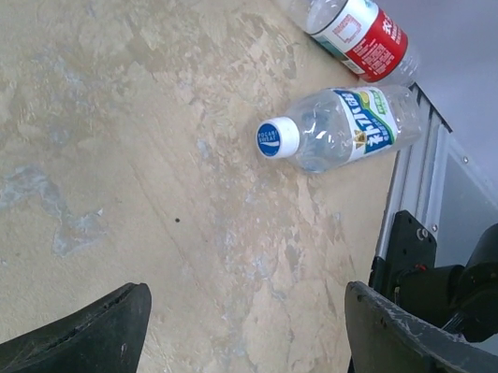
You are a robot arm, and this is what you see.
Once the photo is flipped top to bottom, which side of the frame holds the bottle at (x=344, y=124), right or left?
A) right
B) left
A)

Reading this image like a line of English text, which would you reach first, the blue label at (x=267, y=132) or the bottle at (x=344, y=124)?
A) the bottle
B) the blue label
B)

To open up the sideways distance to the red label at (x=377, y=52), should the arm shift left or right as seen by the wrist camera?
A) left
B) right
A)

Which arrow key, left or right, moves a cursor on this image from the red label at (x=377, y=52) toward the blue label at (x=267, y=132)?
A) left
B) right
A)

